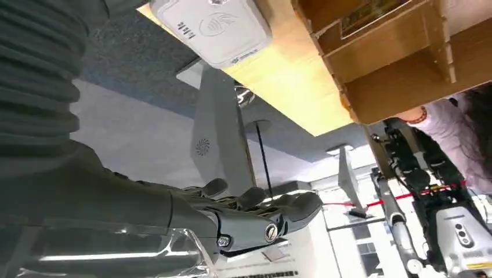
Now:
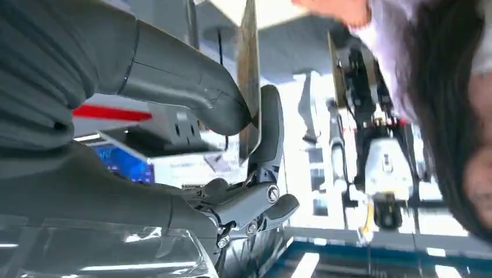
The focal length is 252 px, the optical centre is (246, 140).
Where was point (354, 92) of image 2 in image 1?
[401, 163]
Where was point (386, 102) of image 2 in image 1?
[438, 167]
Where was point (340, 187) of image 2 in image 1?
[416, 268]
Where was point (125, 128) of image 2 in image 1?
hidden
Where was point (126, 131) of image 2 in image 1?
hidden
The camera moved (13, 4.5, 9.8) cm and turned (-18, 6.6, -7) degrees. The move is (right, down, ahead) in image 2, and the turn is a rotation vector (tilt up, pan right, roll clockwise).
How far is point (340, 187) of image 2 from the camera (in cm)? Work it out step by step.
In image 1: (416, 268)
Lens distortion: small
Corrected for the turn = (416, 268) rotated by (18, -6.6, 7) degrees = (353, 190)
Shift in x = 353 - 340 = 13 px
Pixels from centre = 353 - 246 = 107 px
Depth = (focal length * move right - pixels from centre * move ahead) / shift = (252 * 13 - 107 * 9.8) / 13 = (3276 - 1048.6) / 13 = 2227.4 / 13 = 171.3 cm
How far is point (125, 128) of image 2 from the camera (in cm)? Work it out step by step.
In image 1: hidden, so can't triangulate
Depth by eye ≈ 112.4 cm
